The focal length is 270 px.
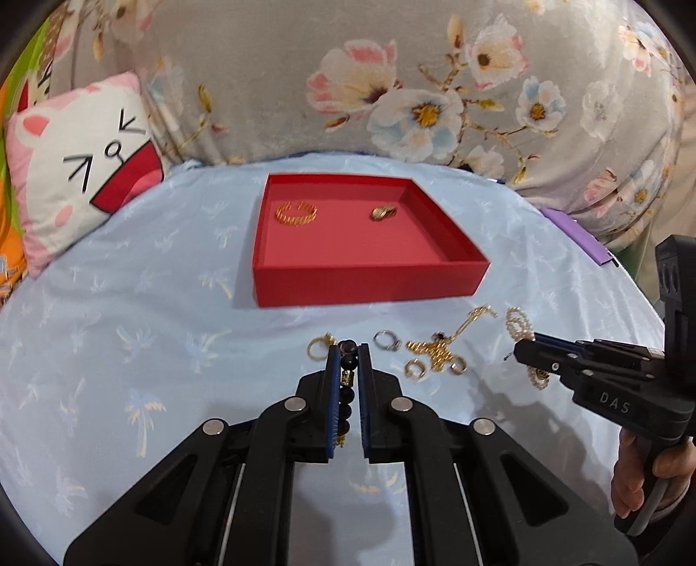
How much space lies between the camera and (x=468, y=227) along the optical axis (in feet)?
1.376

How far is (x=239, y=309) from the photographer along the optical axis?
237 mm

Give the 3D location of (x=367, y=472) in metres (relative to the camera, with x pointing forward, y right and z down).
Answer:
(0.144, 0.013, 0.125)

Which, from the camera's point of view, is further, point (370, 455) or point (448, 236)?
point (448, 236)

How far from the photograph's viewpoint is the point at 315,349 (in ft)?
0.706

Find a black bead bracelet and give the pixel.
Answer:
(346, 394)

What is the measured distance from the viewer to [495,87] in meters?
0.415

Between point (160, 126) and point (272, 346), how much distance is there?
593 mm

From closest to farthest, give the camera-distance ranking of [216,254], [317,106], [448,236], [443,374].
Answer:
1. [443,374]
2. [216,254]
3. [448,236]
4. [317,106]

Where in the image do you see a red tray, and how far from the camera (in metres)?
(369,283), 0.242 metres

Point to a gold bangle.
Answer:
(296, 213)

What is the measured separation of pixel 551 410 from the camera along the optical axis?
17.9 cm

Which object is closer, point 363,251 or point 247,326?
point 247,326

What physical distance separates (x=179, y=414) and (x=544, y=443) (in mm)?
299

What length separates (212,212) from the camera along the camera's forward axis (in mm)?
364

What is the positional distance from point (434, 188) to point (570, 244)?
15.20 inches

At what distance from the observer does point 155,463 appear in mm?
116

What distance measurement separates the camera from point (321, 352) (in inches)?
8.45

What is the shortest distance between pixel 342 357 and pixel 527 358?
139mm

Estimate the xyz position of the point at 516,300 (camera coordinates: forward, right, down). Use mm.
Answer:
(295, 217, 23)

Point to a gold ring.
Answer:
(382, 212)
